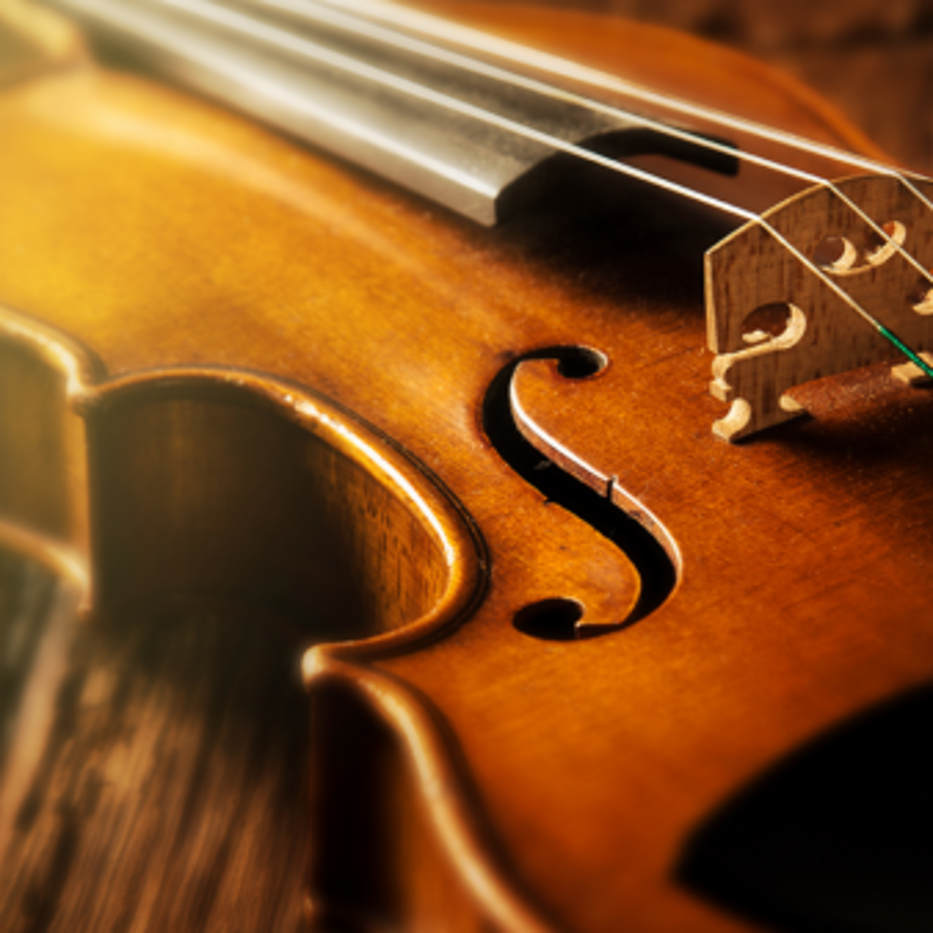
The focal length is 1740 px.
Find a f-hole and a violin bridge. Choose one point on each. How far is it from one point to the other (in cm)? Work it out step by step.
F-hole: at (575, 503), depth: about 21.5 cm
Violin bridge: at (821, 310), depth: about 21.5 cm
Gap in the image plane: about 3.9 cm
Depth gap = 21.5 - 21.5 = 0.0 cm
Distance = sqrt(gap in the image plane^2 + depth gap^2) = sqrt(3.9^2 + 0.0^2) = 3.9 cm
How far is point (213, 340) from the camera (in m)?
0.252
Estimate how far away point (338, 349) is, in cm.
24.6
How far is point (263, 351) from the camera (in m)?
0.248
